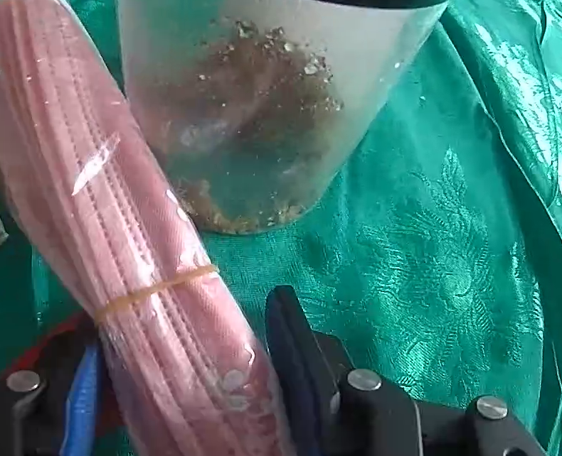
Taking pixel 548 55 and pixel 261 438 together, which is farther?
pixel 548 55

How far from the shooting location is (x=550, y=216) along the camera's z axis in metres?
0.19

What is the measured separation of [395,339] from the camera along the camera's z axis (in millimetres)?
154

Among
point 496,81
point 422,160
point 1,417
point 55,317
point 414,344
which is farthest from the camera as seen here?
point 496,81

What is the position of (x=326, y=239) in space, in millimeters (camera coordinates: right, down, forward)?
(17, 4, 163)

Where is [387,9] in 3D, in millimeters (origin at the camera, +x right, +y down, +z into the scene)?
(21, -38, 70)

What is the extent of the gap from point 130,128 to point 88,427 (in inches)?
2.74

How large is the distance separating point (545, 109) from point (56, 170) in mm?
268

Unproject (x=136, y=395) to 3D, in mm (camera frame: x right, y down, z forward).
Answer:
(-30, 38, 88)

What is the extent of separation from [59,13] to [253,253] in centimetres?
10.2

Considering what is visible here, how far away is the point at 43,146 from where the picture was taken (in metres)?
0.09

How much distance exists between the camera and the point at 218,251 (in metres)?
0.15

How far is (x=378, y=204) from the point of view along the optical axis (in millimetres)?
175

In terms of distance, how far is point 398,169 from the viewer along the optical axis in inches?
7.25

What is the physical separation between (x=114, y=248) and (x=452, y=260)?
136 mm

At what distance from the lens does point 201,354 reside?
0.300 ft

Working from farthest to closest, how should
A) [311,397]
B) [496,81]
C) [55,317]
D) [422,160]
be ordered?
[496,81]
[422,160]
[55,317]
[311,397]

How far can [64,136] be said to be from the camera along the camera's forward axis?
0.09 meters

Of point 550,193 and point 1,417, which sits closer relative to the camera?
point 1,417

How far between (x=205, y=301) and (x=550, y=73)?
0.959 feet

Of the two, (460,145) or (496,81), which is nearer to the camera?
(460,145)

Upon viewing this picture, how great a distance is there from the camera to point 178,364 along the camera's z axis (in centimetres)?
8.9

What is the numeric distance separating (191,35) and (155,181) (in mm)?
36
